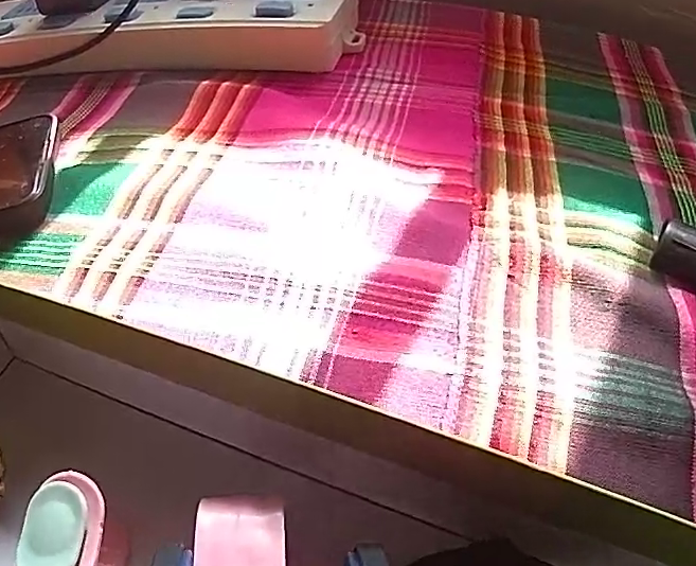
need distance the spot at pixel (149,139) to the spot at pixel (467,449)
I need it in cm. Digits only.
19.9
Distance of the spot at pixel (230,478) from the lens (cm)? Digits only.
14.5
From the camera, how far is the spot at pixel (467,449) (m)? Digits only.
0.116
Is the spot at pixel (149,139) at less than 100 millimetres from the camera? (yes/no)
No.
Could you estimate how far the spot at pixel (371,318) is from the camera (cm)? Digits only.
18.7
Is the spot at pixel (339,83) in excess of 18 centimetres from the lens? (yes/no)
Yes.
